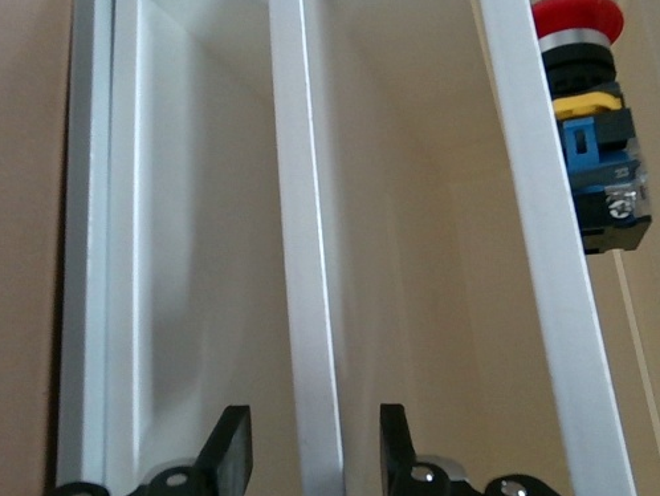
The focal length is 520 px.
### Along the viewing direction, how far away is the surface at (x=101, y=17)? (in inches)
It's about 7.4 inches away.

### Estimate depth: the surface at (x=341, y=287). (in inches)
Estimated at 6.9 inches.

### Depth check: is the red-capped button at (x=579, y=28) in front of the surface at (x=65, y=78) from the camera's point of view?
yes

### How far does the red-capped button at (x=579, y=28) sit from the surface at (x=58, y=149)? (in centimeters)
They're about 17.6 centimeters apart.

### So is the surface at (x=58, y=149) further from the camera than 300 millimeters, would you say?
no

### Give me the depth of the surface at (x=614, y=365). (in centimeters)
Somewhere near 40.2 centimeters.

